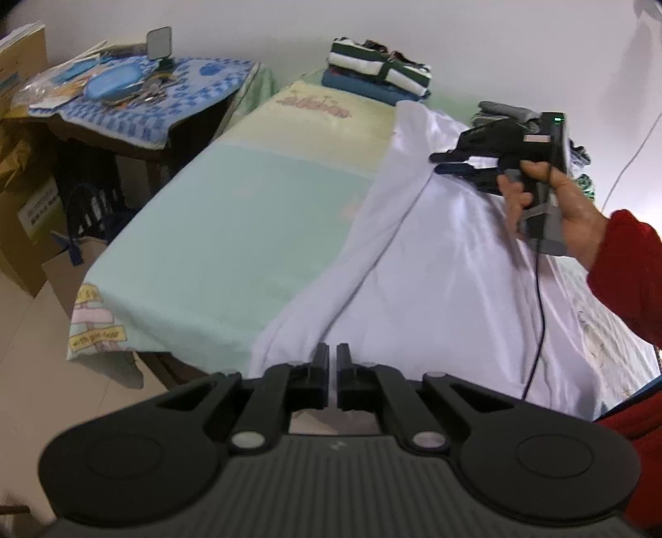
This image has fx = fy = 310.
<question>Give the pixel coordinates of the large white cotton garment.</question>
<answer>(447, 257)</answer>
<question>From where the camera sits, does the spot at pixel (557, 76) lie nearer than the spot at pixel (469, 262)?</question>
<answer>No.</answer>
